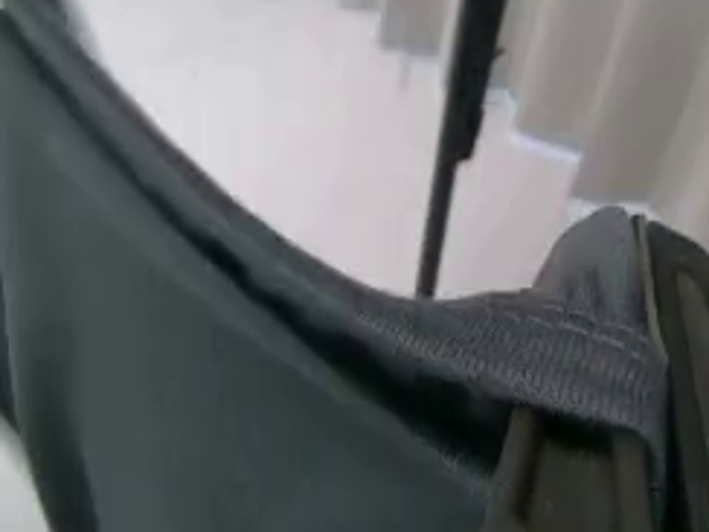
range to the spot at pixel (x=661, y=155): 1542 millimeters.
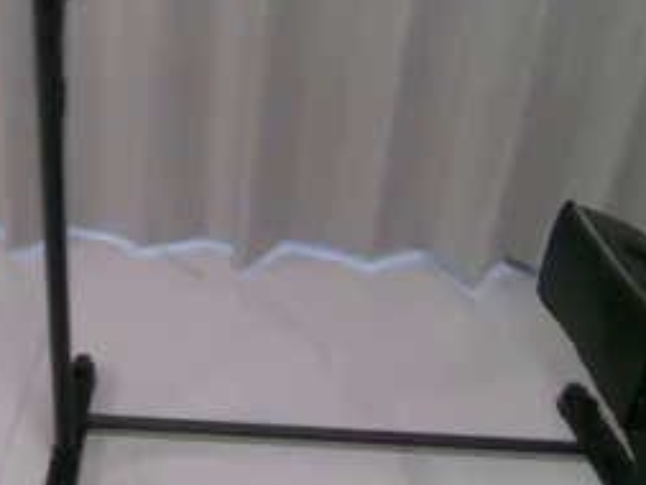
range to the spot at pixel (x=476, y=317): 1487 millimeters.
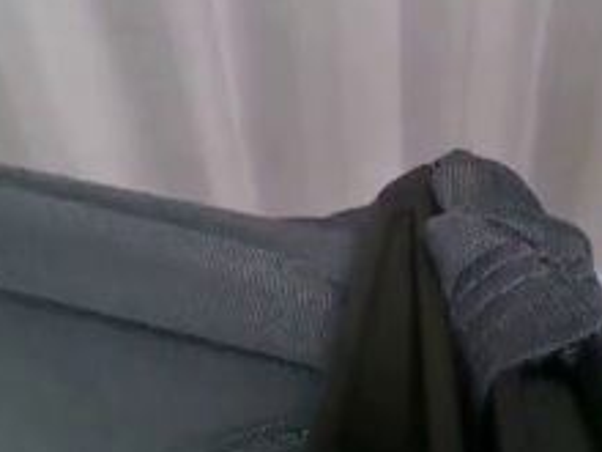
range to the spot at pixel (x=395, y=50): 1255 millimeters.
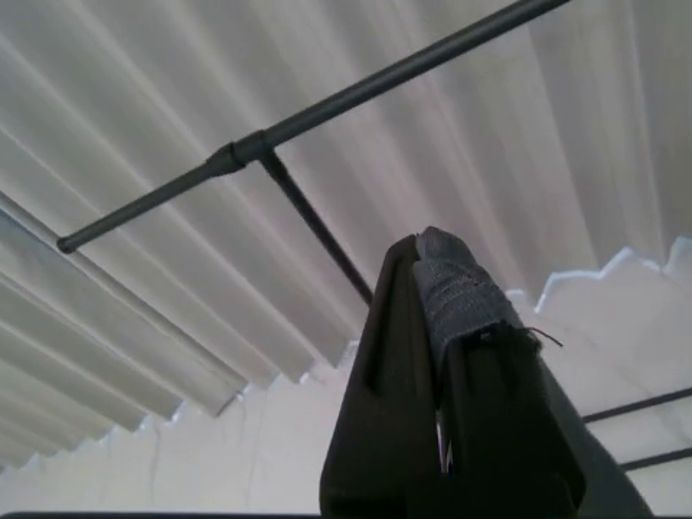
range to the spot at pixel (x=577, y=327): 1427 millimeters.
